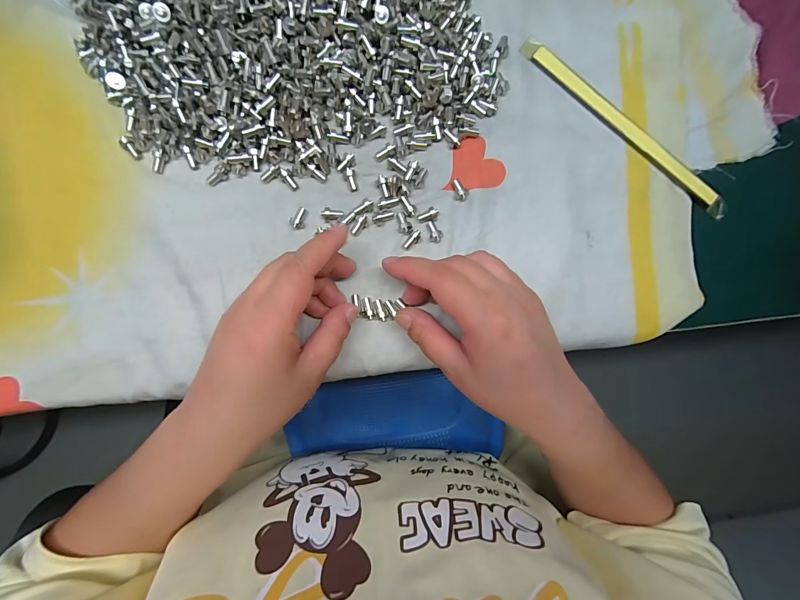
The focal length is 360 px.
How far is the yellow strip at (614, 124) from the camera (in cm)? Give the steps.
Edge pixels: (524, 42), (724, 213)
True size ~ 19.8 cm
Size in pixels = sqrt((724 - 524)**2 + (213 - 42)**2) = 263 px
Distance from the camera = focal length * true size / size in pixels = 360 * 19.8 / 263 = 27.1 cm
